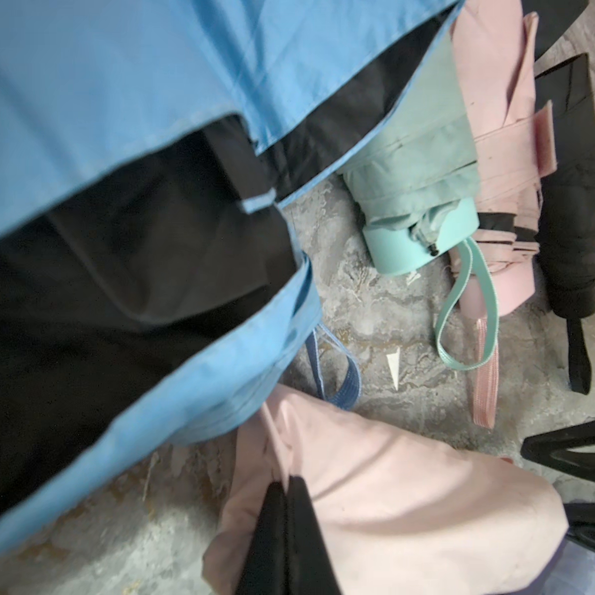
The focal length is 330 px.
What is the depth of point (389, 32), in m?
0.092
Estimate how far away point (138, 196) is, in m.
0.053
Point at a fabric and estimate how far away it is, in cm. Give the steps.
Position in the image: (574, 219)
Endpoints: (572, 58), (574, 390)
Size in pixels = sqrt((574 - 572)**2 + (390 - 58)**2) = 332 px
True size ~ 22.4 cm
Depth = focal length * true size / size in pixels = 330 * 22.4 / 332 = 22.3 cm
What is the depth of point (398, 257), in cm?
14.4
